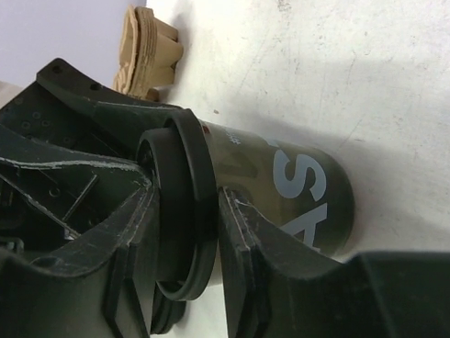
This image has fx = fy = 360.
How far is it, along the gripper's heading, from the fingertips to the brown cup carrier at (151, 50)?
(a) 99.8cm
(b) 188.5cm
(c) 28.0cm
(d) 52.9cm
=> c
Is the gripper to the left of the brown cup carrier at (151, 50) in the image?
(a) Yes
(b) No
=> b
